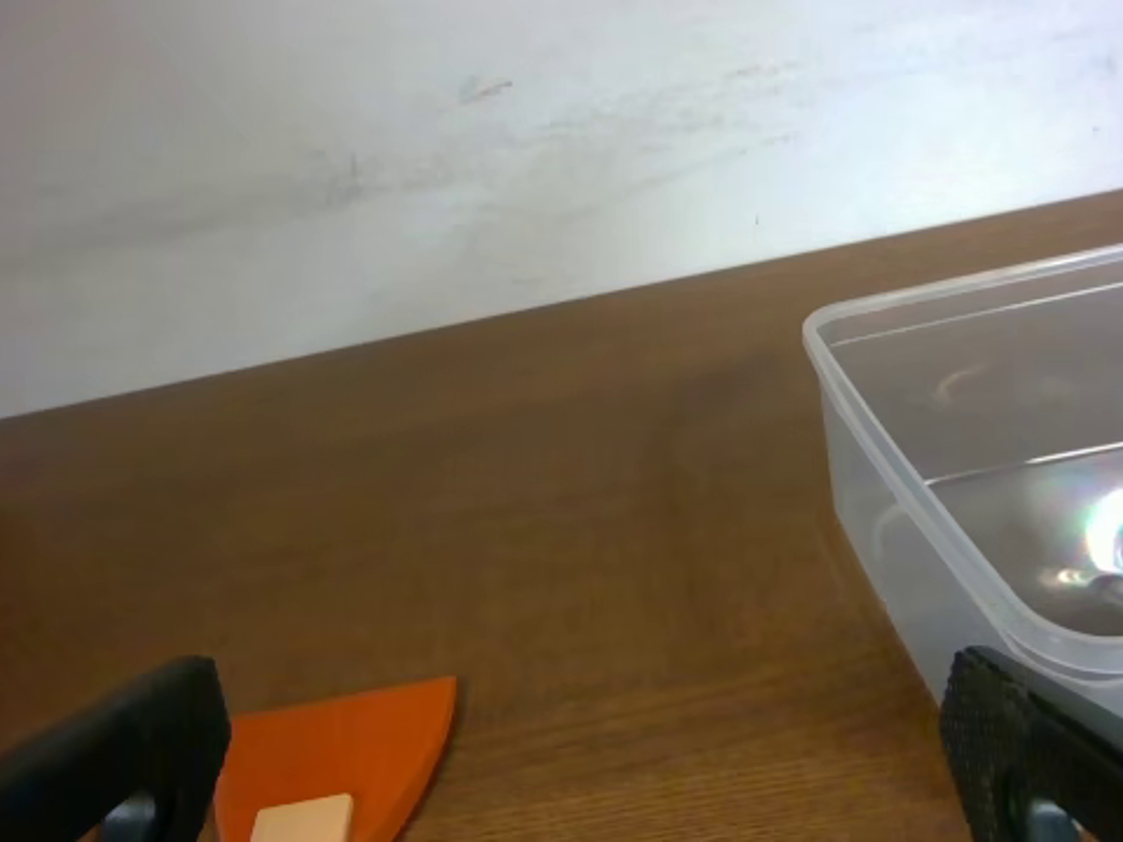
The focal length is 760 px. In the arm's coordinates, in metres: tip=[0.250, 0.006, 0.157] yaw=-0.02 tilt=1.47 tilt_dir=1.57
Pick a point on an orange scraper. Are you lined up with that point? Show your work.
Orange scraper: pixel (349, 744)
Spot straight below the gripper: below the picture
Offset right in the picture ≈ -0.122 m
Offset up in the picture ≈ 0.115 m
Picture right, in the arm's axes = (cos(yaw), sin(yaw)) = (cos(-0.02), sin(-0.02)) = (1.000, -0.020)
Picture up, in the arm's axes = (-sin(yaw), cos(yaw)) = (0.020, 1.000)
Move = offset right · picture right + offset up · picture up = -0.122 · (1.000, -0.020) + 0.115 · (0.020, 1.000) = (-0.120, 0.117) m
Goal = tip + move = (0.250, 0.006) + (-0.120, 0.117) = (0.130, 0.123) m
Length of the move = √((-0.120)² + 0.117²) = 0.168 m
Lined up (within 0.02 m)? 0.168 ≥ 0.02, so no
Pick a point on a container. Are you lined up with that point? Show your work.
Container: pixel (1079, 398)
Spot straight below the gripper: below the picture
Offset right in the picture ≈ 0.196 m
Offset up in the picture ≈ 0.230 m
Picture right, in the arm's axes = (cos(yaw), sin(yaw)) = (cos(-0.02), sin(-0.02)) = (1.000, -0.020)
Picture up, in the arm's axes = (-sin(yaw), cos(yaw)) = (0.020, 1.000)
Move = offset right · picture right + offset up · picture up = 0.196 · (1.000, -0.020) + 0.230 · (0.020, 1.000) = (0.201, 0.226) m
Goal = tip + move = (0.250, 0.006) + (0.201, 0.226) = (0.451, 0.232) m
Length of the move = √(0.201² + 0.226²) = 0.302 m
Lined up (within 0.02 m)? 0.302 ≥ 0.02, so no
